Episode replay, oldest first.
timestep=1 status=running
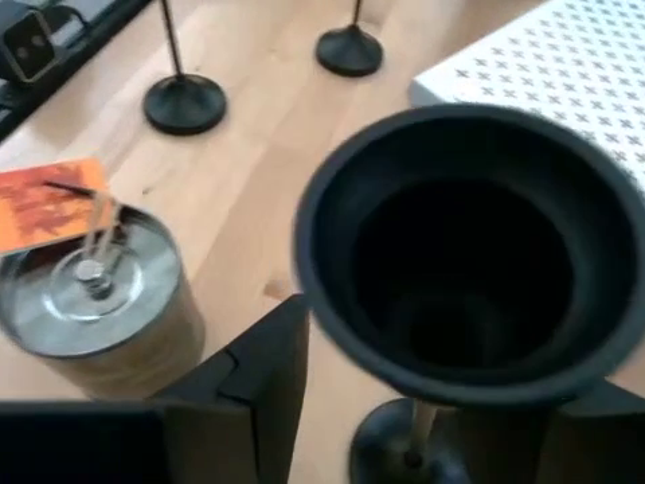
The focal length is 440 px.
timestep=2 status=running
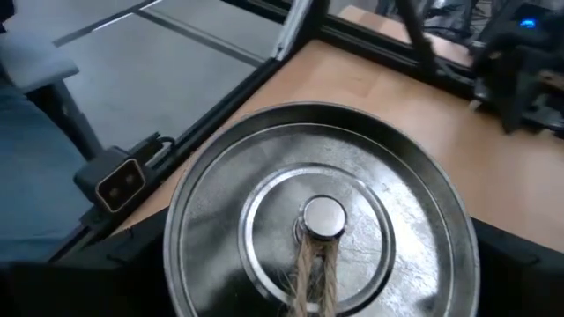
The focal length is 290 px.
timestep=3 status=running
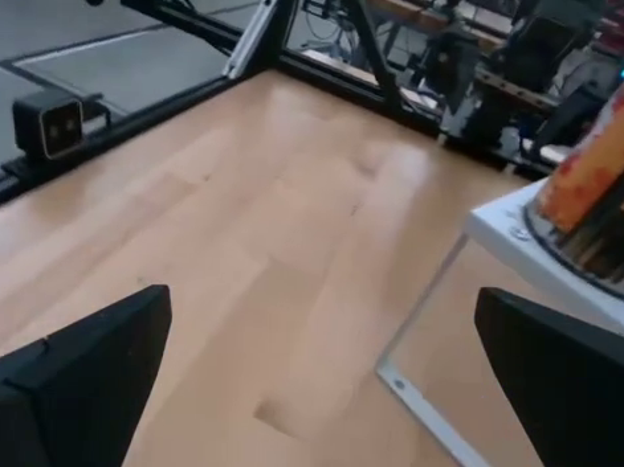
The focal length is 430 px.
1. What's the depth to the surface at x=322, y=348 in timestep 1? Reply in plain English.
The camera is 27.0 cm from the surface at x=322, y=348 in timestep 1.
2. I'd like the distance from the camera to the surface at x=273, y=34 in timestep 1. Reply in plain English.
The camera is 43.9 cm from the surface at x=273, y=34 in timestep 1.
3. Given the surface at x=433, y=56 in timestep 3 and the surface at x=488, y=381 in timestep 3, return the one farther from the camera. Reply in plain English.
The surface at x=433, y=56 in timestep 3 is the farther one.
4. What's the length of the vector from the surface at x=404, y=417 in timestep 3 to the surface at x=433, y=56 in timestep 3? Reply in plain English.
It's about 39.0 cm.
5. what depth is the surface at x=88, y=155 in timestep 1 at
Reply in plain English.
The camera is 33.5 cm from the surface at x=88, y=155 in timestep 1.
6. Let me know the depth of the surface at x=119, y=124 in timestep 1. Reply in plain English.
35.5 cm or so.
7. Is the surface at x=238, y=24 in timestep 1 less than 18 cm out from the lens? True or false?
False
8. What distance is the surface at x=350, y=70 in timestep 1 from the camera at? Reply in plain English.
Approximately 41.0 cm.
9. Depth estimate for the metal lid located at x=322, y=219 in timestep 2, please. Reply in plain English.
Somewhere near 7.5 cm.
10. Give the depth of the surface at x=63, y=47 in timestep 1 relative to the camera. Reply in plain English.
Its depth is about 39.3 cm.
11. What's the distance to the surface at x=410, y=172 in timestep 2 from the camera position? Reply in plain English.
Looks like 9.2 cm.
